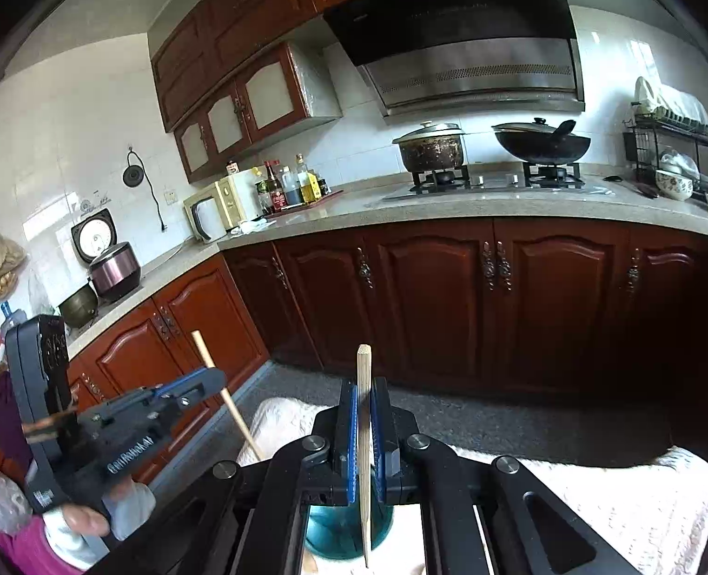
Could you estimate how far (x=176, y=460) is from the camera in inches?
39.69

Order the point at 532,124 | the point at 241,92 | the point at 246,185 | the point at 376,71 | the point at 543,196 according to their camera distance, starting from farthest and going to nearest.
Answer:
1. the point at 246,185
2. the point at 241,92
3. the point at 376,71
4. the point at 532,124
5. the point at 543,196

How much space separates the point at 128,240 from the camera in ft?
4.140

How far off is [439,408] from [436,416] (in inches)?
1.52

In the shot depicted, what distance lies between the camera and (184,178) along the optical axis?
1555 millimetres

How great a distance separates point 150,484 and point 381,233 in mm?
1497

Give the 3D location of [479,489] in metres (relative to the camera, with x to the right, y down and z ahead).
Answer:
(0.035, 0.054, 0.059)

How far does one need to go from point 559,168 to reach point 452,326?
660 millimetres

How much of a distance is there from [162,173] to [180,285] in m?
0.903

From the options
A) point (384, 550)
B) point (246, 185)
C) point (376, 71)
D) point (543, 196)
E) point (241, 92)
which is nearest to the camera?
point (384, 550)

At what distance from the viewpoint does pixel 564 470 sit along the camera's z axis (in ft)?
0.777

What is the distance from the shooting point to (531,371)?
0.809 metres

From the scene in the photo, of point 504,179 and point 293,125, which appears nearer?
point 504,179

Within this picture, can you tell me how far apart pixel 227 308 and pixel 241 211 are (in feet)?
1.635

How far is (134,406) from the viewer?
0.495 ft

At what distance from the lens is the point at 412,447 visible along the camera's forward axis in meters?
0.072

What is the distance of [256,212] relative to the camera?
142.2cm

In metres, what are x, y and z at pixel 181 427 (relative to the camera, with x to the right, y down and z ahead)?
(-0.832, 0.650, 1.073)

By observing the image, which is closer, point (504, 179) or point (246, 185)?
point (504, 179)

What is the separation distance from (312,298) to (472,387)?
716mm

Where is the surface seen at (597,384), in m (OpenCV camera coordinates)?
(0.839, 0.306, 0.676)

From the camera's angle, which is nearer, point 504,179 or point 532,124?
point 532,124

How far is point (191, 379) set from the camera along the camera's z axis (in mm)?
168
